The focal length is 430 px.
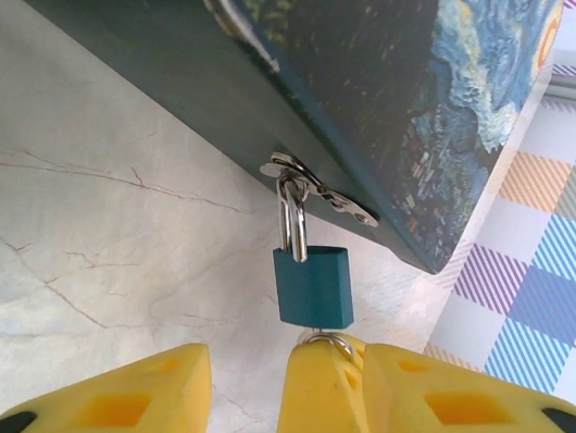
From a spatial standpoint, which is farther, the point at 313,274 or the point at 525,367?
the point at 525,367

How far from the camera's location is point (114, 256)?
138 millimetres

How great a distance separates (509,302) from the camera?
2.132 ft

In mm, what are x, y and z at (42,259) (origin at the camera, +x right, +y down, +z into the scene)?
(-69, 12, 119)

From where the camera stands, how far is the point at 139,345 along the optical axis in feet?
0.529

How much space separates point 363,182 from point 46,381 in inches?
4.63

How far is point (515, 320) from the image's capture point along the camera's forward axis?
0.638 meters

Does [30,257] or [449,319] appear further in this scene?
[449,319]

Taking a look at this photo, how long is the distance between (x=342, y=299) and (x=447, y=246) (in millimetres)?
52

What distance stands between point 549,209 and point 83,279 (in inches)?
28.22

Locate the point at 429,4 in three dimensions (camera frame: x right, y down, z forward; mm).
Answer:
(28, -42, 84)

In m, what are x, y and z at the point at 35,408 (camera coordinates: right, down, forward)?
(-0.038, 0.029, 0.064)

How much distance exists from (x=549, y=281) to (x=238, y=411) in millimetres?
575

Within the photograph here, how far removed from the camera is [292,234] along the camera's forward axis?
0.423 ft

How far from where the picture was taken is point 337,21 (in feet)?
0.208

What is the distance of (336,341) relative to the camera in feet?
0.452

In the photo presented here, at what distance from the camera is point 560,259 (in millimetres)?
640

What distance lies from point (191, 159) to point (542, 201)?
2.250ft

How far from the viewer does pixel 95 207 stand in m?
0.126

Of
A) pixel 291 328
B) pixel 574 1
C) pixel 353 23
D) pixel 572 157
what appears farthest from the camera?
pixel 572 157

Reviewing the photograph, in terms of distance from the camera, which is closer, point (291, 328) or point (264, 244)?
point (264, 244)

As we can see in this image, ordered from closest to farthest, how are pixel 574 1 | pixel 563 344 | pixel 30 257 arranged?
pixel 30 257
pixel 574 1
pixel 563 344

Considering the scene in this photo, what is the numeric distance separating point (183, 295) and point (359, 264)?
0.535 feet
